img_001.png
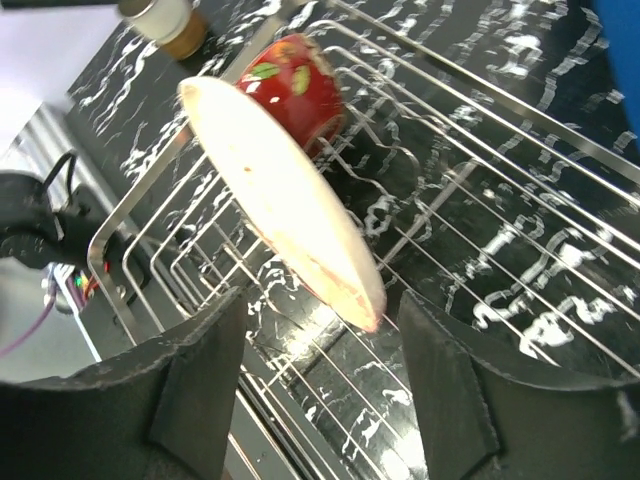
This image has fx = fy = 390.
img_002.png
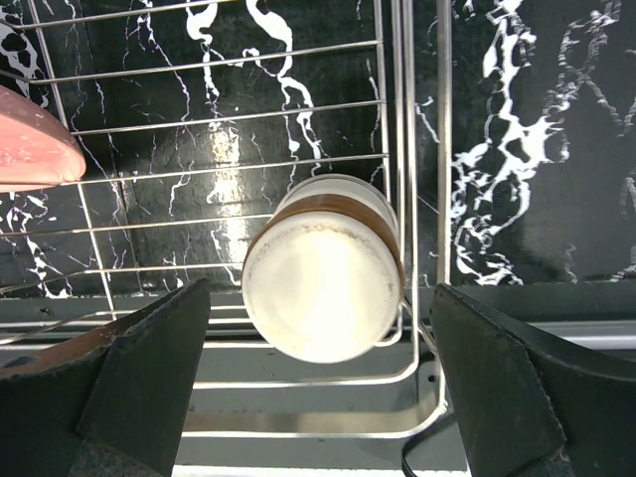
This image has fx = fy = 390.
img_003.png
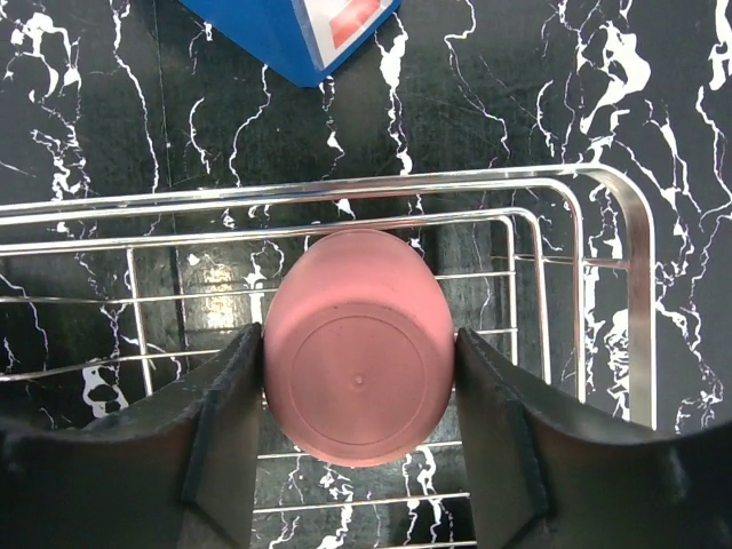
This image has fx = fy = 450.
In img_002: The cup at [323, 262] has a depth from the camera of 151 millimetres.
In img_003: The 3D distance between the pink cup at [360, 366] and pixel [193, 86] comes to 199 millimetres.
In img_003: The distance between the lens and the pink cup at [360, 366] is 120 millimetres.
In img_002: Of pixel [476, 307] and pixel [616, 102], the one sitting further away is pixel [616, 102].
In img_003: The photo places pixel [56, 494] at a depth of 47 millimetres.
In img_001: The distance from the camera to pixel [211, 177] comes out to 461 millimetres.
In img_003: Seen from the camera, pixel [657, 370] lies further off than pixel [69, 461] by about 213 millimetres.
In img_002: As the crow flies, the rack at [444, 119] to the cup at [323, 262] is 137 millimetres.
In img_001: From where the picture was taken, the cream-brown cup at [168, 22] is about 468 millimetres away.
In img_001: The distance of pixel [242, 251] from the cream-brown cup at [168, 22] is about 297 millimetres.
